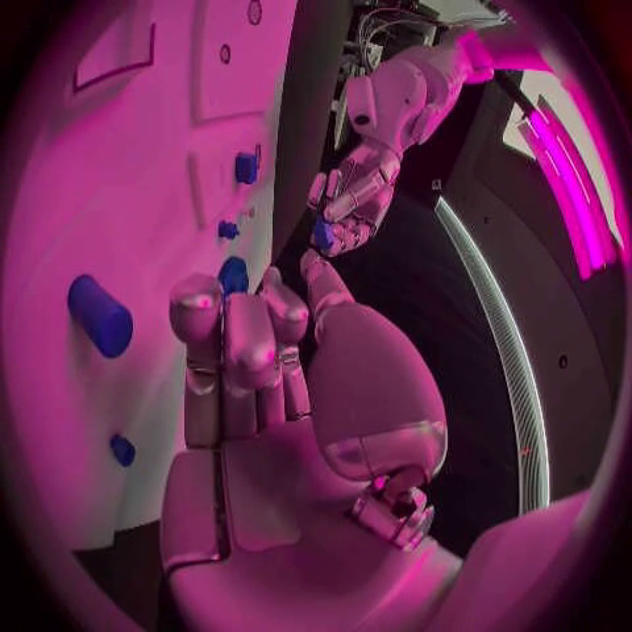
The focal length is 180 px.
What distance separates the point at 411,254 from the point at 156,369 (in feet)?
4.895

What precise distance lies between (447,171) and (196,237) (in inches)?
115.20

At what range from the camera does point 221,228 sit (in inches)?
5.48

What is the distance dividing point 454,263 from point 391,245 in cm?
82.8

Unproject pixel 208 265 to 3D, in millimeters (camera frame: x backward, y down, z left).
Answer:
(-143, -37, 93)

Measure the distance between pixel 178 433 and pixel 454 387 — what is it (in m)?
1.045

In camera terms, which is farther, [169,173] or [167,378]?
[167,378]

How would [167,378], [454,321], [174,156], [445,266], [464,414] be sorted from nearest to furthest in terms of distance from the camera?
[174,156] < [167,378] < [464,414] < [454,321] < [445,266]

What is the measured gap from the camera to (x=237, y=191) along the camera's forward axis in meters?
0.148

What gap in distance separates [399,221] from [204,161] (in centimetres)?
181.2

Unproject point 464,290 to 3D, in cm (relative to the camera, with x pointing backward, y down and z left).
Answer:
(-118.9, -18.1, -129.3)

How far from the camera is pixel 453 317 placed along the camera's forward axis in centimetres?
96.8

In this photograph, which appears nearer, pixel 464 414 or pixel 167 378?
pixel 167 378

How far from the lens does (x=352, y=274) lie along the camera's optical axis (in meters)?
0.939

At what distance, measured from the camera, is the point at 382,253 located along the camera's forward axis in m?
1.128

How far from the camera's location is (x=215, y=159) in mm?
100

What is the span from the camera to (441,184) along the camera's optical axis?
184.1 centimetres

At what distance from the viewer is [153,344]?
9.2 centimetres

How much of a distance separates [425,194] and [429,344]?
218.5 centimetres

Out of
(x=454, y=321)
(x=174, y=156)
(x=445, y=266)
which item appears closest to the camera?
(x=174, y=156)

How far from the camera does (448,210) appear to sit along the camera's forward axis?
179.7 cm

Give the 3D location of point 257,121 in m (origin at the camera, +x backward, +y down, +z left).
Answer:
(-0.128, -0.150, 0.053)

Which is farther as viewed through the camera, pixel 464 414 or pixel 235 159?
pixel 464 414
